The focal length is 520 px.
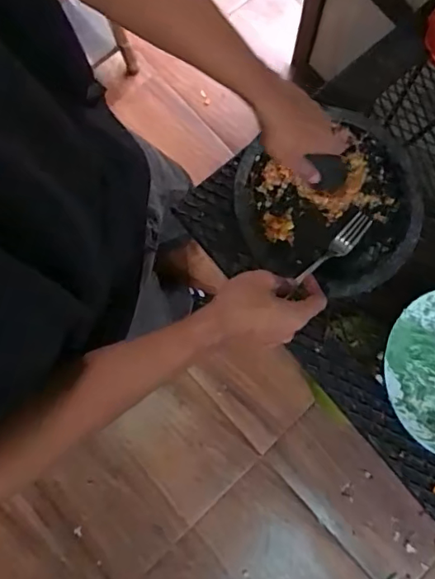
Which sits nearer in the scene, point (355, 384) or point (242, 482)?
point (355, 384)

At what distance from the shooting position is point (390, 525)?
1.38 metres

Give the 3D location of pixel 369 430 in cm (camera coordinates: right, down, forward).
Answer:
(19.5, 17.7, 67.8)

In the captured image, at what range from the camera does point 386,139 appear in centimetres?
64.5

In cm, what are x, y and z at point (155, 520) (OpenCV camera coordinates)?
(-15.3, 59.3, 148.4)

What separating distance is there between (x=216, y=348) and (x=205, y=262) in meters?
0.24

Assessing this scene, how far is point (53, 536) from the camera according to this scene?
1502 mm

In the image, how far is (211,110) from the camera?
151.2cm

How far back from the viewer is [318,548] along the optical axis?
55.19 inches

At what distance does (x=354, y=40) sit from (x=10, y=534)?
4.851 ft

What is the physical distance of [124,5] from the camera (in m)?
0.38

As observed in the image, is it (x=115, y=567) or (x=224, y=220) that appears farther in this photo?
(x=115, y=567)

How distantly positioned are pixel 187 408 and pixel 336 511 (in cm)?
46.2

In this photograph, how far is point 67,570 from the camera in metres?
1.52

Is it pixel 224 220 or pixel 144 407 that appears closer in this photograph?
pixel 224 220

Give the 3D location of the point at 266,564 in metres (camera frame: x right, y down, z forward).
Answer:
(0.130, 0.680, 1.411)

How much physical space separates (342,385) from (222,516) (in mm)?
913

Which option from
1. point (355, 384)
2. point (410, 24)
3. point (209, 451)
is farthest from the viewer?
point (209, 451)

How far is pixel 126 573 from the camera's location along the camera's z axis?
1.50 meters

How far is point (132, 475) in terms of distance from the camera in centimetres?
146.8

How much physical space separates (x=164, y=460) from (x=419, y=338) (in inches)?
37.28

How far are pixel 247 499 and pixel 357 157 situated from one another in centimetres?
106.4

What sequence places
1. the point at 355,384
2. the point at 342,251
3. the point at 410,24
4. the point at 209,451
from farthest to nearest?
the point at 209,451, the point at 410,24, the point at 355,384, the point at 342,251
